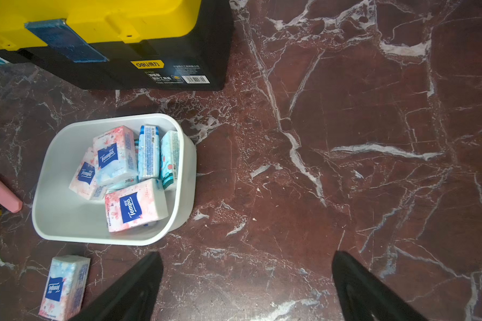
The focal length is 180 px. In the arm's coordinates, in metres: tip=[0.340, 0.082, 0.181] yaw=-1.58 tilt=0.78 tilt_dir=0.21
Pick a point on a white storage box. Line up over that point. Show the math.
White storage box: pixel (68, 218)
Where the gripper would land: (271, 232)
Gap right in the image ≈ -0.329 m
Gap up in the image ≈ 0.013 m
Image right, in the arm's axes = (cos(yaw), sin(yaw)) = (cos(-1.58), sin(-1.58)) = (-0.009, -1.000)
Image up, in the arm's axes = (-sin(yaw), cos(yaw)) = (1.000, -0.009)
Move = gap right × image right + gap up × image up = -0.329 × (-0.009, -1.000) + 0.013 × (1.000, -0.009) = (0.016, 0.329) m
Target = tip + move = (0.340, 0.082) + (0.016, 0.329) = (0.356, 0.411) m
Length of the move = √(0.016² + 0.329²) = 0.329 m
Lined up already (within 0.02 m)? 0.329 ≥ 0.02, so no
